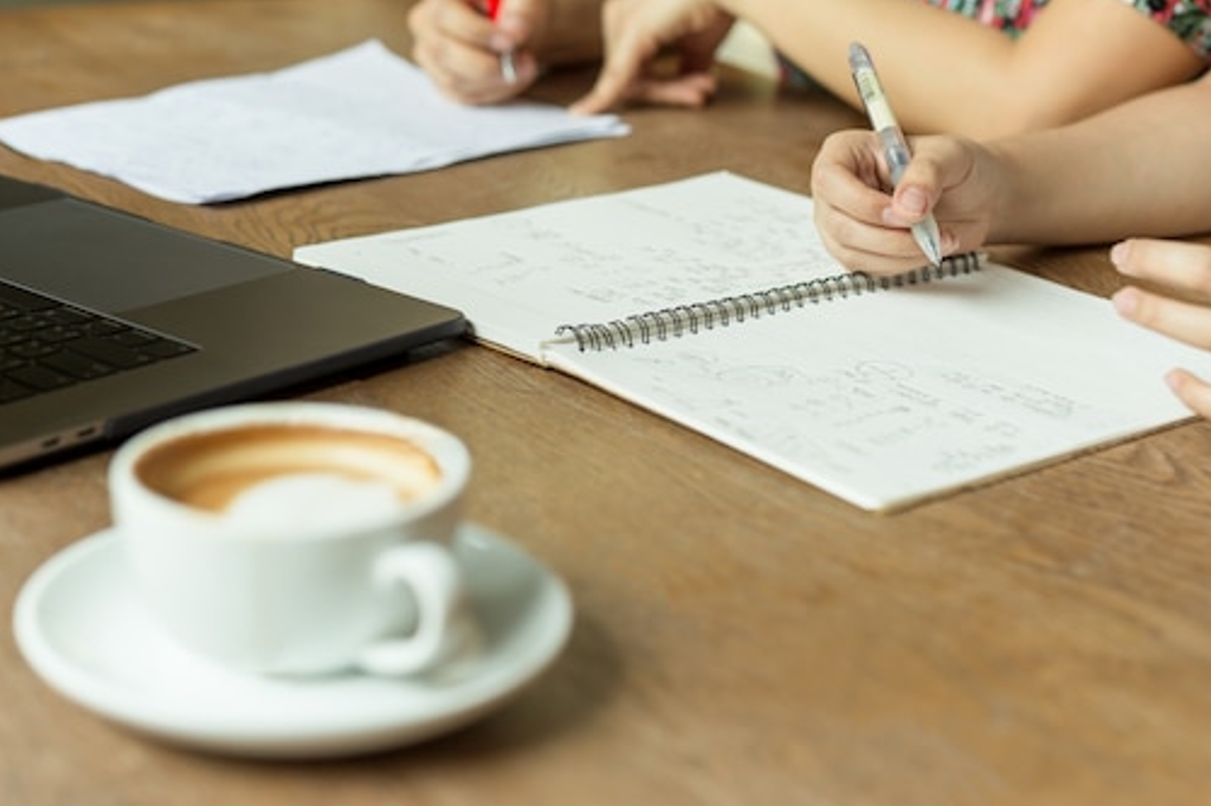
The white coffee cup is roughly 10.3 cm across.
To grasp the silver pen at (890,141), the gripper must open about 0.9 cm.
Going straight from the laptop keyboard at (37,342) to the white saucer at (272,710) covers 29.8 cm.
